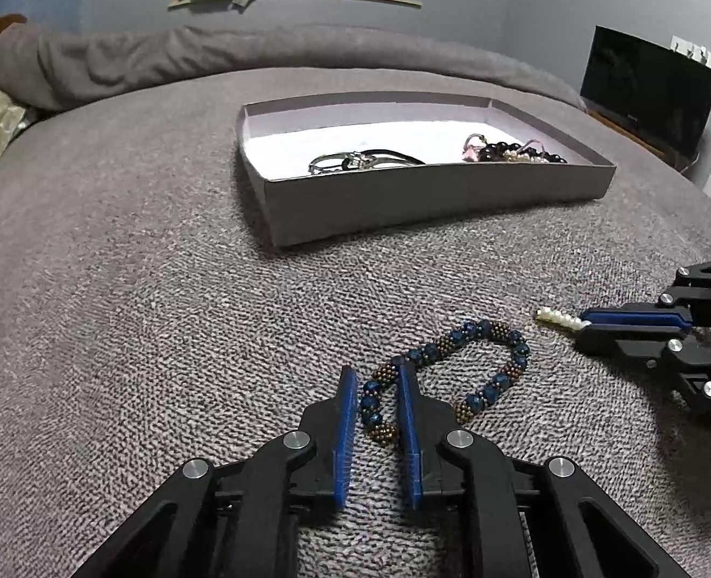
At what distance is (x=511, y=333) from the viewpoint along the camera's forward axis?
0.423 ft

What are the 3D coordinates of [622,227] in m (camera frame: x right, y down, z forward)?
(0.219, -0.053, 0.207)

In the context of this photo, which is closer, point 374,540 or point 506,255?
point 374,540

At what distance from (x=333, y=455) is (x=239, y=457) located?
0.036 metres

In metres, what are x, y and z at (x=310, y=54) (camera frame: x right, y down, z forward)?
(-0.111, -0.527, 0.612)

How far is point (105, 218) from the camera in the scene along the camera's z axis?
0.181 m

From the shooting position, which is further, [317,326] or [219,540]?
[317,326]

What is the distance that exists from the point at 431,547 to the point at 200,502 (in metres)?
0.063

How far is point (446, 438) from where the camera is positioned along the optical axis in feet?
0.241

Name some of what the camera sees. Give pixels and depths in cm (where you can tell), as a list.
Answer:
- grey bed cover [136, 289]: 13.7 cm
- blue beaded bracelet [487, 354]
- shallow grey box [433, 197]: 17.0 cm

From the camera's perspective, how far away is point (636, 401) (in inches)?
3.93

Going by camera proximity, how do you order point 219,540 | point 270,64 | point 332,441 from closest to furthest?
1. point 219,540
2. point 332,441
3. point 270,64

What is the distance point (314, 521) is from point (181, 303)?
104 millimetres

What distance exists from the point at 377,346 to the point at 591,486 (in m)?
0.089

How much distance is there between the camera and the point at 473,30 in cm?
178.7

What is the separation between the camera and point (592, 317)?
0.126 metres

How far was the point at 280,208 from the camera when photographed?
0.474 ft

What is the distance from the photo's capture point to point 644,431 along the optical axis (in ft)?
0.295
